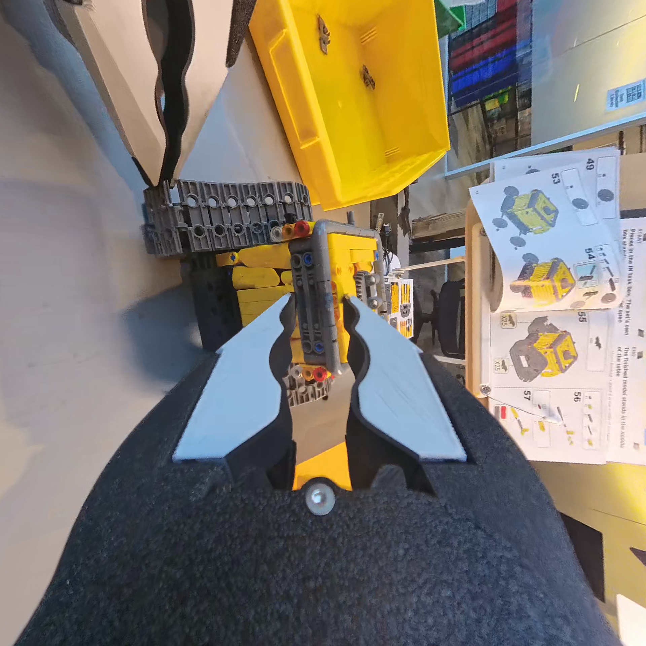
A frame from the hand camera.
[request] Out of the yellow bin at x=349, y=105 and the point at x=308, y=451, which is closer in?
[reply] point at x=308, y=451
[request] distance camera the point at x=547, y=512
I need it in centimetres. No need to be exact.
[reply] 5
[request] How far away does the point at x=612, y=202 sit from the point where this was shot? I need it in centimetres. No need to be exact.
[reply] 30
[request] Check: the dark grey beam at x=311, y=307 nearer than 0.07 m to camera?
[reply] No
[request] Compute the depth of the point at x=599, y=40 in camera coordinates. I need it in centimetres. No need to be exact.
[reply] 279
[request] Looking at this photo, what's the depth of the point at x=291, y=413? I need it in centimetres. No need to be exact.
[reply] 30
